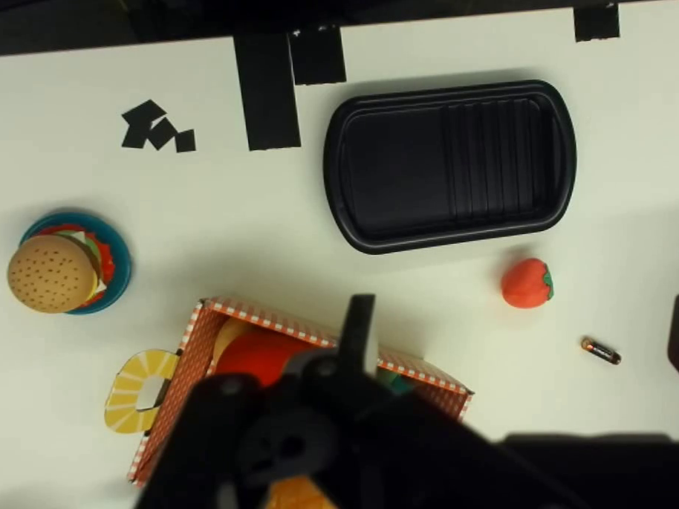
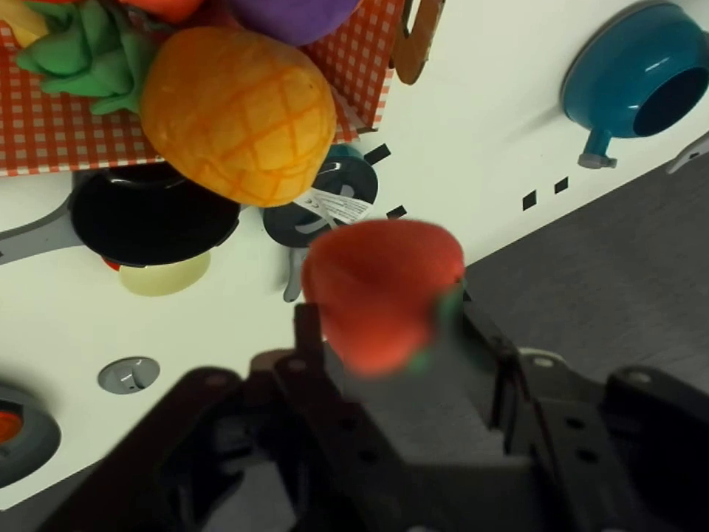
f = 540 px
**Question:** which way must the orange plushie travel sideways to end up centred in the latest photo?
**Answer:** Right

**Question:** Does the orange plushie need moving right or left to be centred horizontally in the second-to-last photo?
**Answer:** Left

